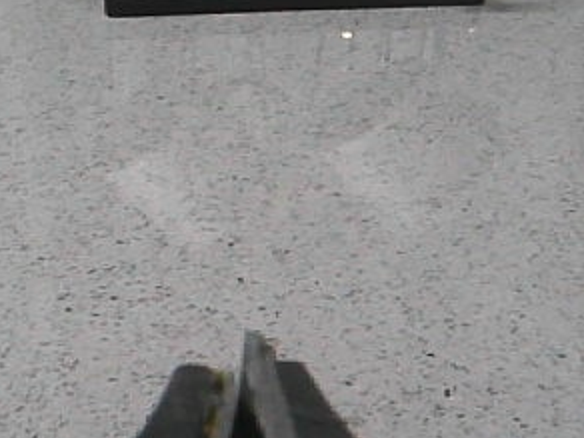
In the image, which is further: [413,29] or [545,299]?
[413,29]

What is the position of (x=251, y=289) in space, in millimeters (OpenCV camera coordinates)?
(-16, 26, 370)

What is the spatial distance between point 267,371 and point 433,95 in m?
0.40

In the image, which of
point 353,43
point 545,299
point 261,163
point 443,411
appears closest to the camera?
point 443,411

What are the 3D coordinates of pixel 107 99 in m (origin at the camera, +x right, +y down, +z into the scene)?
(-0.092, -0.060, 0.483)

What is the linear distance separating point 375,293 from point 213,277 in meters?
0.06

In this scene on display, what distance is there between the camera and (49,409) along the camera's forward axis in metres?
0.32

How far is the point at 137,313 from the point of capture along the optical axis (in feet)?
1.17

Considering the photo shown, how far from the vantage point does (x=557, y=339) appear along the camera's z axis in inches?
14.02

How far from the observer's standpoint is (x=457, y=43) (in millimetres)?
545

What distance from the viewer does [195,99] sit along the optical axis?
1.595 feet

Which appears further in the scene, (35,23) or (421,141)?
(35,23)

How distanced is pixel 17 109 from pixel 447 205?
21.1cm

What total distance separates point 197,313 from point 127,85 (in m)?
0.18

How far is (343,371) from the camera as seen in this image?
338 millimetres

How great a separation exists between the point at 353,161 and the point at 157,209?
9.4cm

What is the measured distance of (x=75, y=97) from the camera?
19.05 inches

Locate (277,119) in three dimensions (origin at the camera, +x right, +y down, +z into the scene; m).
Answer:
(-0.007, -0.048, 0.473)

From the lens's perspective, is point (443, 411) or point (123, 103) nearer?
point (443, 411)

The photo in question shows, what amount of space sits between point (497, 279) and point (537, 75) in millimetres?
175

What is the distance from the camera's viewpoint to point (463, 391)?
0.33 metres

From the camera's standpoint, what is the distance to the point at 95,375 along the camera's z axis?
0.33 m

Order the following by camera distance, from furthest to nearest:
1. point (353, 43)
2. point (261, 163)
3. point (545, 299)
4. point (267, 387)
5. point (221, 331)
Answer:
point (353, 43) > point (261, 163) > point (545, 299) > point (221, 331) > point (267, 387)
